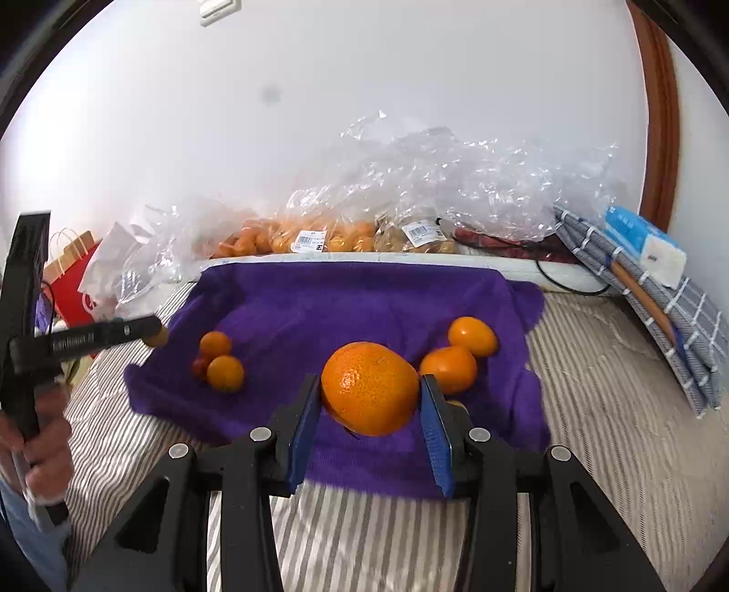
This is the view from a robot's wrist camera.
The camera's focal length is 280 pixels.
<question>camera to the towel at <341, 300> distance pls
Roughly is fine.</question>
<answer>Depth: 30 cm.</answer>
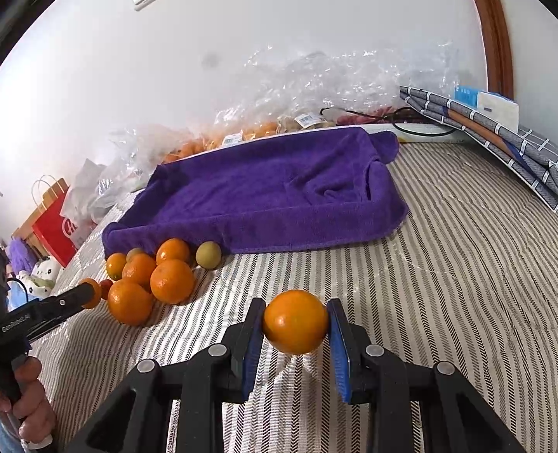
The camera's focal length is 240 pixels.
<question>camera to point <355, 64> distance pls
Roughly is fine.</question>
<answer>Depth: 37 cm.</answer>
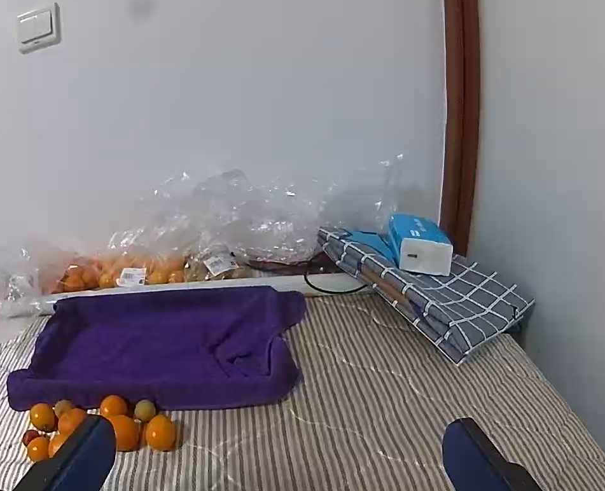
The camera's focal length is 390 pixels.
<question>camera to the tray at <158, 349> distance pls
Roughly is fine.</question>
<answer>Depth: 49 cm.</answer>
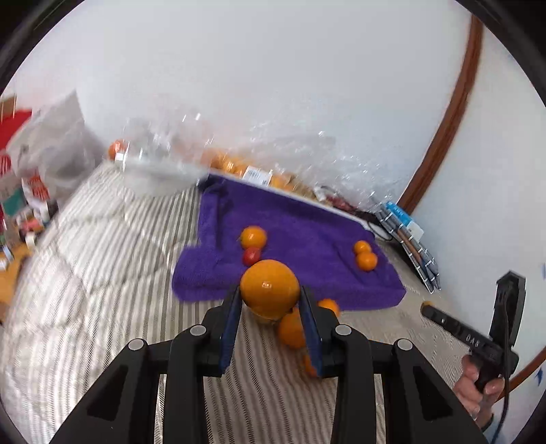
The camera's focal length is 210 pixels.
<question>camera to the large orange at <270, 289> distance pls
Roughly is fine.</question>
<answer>Depth: 10 cm.</answer>
